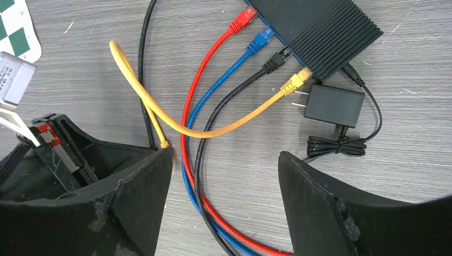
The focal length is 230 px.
How far do the arm's fingertips sit from the black ribbed plastic network switch @ (325, 28)?
A: 16.0 cm
B: 27.3 cm
=> A
Estimate how far the red plug @ (247, 16) sits to the left or right of the gripper tips.
A: right 2.3 cm
B: left 2.3 cm
=> A
After a 30 cm push forward along its pointing axis, is the end effector still shy of the red plug @ (247, 16)?
A: Yes
B: No
=> B
